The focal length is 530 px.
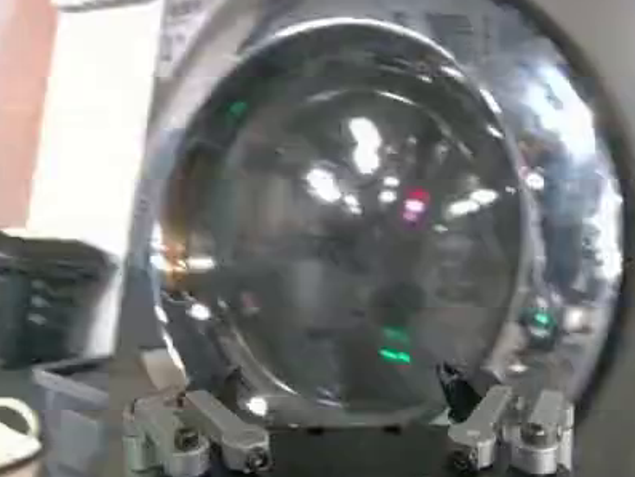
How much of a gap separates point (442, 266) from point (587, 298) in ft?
0.419

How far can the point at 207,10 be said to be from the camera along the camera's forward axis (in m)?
0.684

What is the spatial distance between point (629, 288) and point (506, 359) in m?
0.115

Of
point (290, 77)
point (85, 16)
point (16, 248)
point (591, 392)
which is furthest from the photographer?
point (85, 16)

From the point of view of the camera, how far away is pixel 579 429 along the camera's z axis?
0.445 meters

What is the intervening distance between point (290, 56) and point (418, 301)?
300 mm

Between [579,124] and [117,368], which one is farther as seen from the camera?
[117,368]

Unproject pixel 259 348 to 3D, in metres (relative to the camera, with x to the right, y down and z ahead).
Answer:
(-0.067, 0.128, 0.615)

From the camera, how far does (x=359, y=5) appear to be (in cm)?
54.3

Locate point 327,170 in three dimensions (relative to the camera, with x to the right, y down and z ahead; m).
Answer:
(0.011, -0.074, 0.581)

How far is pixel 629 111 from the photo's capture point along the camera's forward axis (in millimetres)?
443

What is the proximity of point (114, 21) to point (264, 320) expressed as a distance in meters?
2.009

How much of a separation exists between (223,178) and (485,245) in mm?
327

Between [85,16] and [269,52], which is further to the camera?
[85,16]

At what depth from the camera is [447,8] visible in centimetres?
50.0

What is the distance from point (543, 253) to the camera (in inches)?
17.47

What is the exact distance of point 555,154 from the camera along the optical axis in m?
0.443

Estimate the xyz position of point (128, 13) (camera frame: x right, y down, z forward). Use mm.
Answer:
(-758, -900, 2145)

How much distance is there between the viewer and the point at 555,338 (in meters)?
0.439

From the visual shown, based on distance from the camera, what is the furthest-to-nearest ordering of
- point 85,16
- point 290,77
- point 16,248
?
point 85,16 → point 16,248 → point 290,77

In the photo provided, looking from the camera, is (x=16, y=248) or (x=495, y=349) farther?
(x=16, y=248)

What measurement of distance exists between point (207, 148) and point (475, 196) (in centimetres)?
33.0

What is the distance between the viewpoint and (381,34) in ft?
1.745
